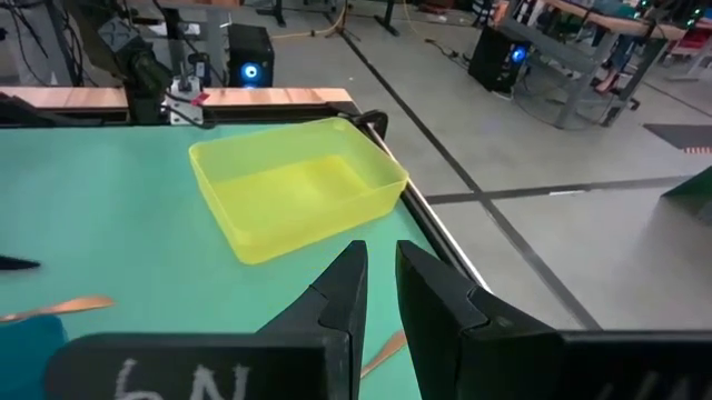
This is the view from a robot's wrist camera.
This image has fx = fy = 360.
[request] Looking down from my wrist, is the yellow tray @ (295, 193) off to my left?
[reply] Yes.
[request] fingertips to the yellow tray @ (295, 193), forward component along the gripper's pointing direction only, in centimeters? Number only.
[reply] 41.3
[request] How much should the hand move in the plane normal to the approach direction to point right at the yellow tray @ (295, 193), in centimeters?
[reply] left 9.9, then down 13.1
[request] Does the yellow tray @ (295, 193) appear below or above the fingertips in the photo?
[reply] Above.
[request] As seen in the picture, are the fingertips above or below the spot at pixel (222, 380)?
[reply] Above.
